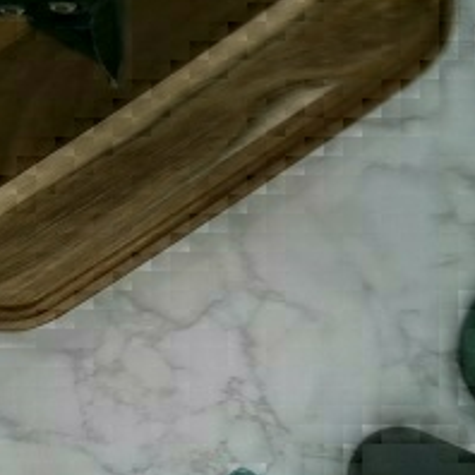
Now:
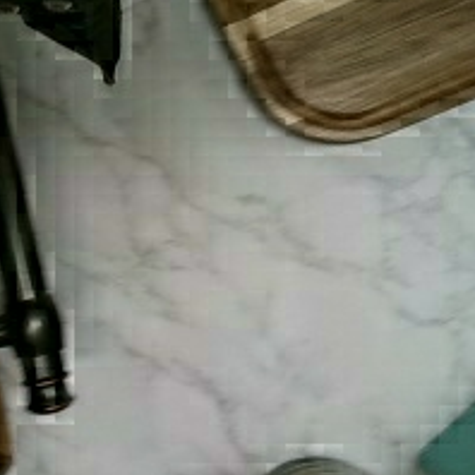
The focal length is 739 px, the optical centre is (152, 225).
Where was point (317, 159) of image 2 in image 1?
[10, 344]
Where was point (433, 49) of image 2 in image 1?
[83, 238]
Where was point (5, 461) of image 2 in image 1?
out of view
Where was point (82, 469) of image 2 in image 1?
out of view
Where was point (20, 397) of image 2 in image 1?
out of view
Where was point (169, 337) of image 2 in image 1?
out of view
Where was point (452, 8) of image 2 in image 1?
[92, 202]
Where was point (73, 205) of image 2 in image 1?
out of view
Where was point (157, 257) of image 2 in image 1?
out of view
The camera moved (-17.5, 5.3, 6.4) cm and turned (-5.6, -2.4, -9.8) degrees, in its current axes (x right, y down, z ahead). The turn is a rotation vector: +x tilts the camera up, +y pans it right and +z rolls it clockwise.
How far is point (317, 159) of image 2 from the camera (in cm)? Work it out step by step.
Match in image 1: (10, 344)
Lens distortion: small
Without the rotation = (10, 344) rotated by (5.6, 2.4, 9.8) degrees = (31, 248)
Shift in x = 31 - 317 = -286 px
Pixels from centre = 31 - 152 = -121 px
Depth = (focal length * move right - pixels from centre * move ahead) / shift = (739 * (-17.5) - (-121) * 6.4) / (-286) = (-12932.5 - (-774.4)) / (-286) = -12158.1 / (-286) = 42.5 cm
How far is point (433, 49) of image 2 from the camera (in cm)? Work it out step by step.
Match in image 1: (83, 238)
Lens distortion: small
Without the rotation = (83, 238) rotated by (5.6, 2.4, 9.8) degrees = (119, 157)
Shift in x = 119 - 433 = -314 px
Pixels from centre = 119 - 152 = -33 px
Depth = (focal length * move right - pixels from centre * move ahead) / shift = (739 * (-17.5) - (-33) * 6.4) / (-314) = (-12932.5 - (-211.2)) / (-314) = -12721.3 / (-314) = 40.5 cm
